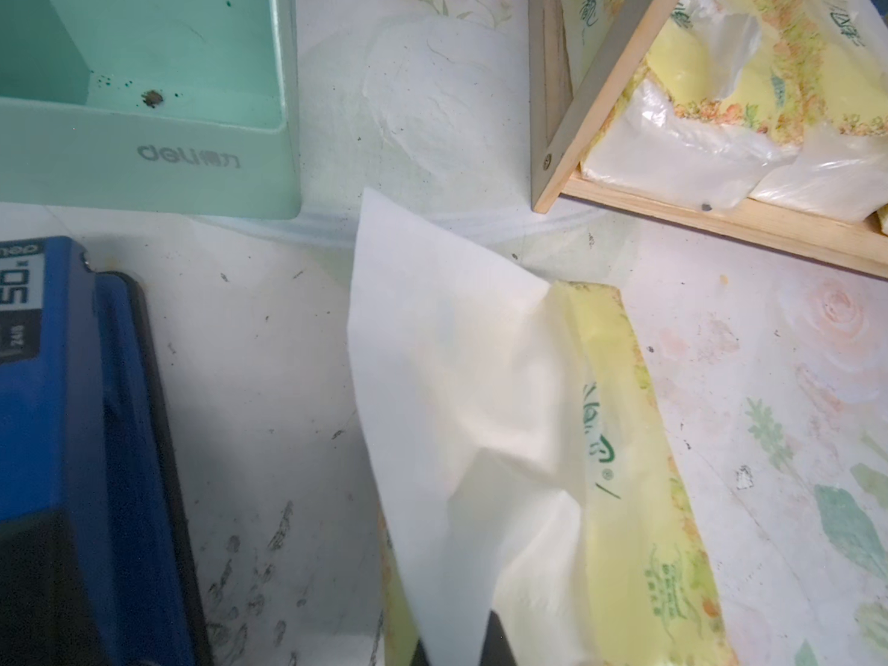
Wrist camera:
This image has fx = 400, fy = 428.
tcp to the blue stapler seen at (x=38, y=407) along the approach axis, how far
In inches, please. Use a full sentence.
To be level with the blue stapler seen at (x=38, y=407), the gripper must still advance 0.9 in.
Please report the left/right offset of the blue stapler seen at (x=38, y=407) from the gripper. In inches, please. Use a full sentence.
The lateral shift required before the jaws line up with the blue stapler seen at (x=38, y=407) is 4.0 in to the left.
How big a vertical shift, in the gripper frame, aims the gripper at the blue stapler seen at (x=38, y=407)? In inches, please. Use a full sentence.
Measured in the wrist cam image, the blue stapler seen at (x=38, y=407)'s vertical distance from the end effector's aim line is 1.6 in up.
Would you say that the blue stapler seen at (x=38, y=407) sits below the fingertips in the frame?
No.
